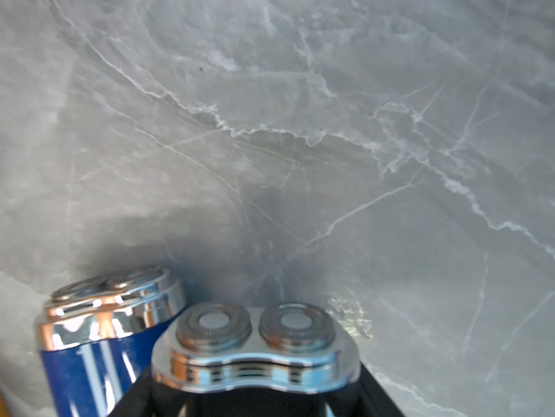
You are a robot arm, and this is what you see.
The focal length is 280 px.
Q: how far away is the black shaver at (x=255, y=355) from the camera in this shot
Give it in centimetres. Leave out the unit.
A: 6.4
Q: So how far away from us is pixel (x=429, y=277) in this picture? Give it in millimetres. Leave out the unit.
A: 134
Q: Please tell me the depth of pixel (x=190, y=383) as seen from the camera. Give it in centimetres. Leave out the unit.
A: 6.2
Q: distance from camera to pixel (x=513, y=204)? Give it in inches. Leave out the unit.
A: 5.3
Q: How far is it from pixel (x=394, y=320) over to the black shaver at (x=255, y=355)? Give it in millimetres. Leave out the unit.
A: 93
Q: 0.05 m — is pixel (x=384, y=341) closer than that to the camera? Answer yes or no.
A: No.
